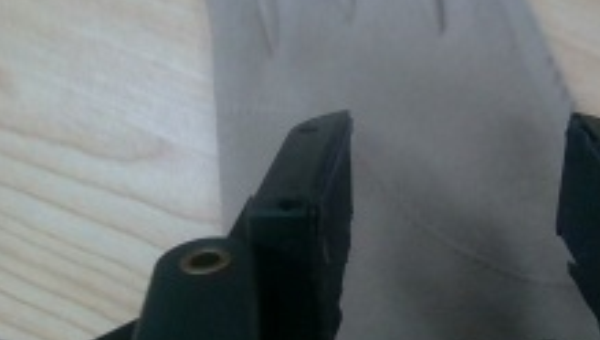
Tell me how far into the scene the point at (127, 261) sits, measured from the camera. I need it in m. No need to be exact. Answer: Roughly 0.14 metres from the viewpoint.
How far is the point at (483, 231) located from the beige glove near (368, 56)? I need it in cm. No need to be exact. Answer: The distance is about 5 centimetres.
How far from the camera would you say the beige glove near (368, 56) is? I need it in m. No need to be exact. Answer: Estimated at 0.14 metres.
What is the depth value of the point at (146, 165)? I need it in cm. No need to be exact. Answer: 15 centimetres, roughly.
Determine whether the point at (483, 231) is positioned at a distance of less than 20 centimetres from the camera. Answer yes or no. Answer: Yes.
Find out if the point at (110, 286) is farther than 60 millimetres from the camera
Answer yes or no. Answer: Yes.
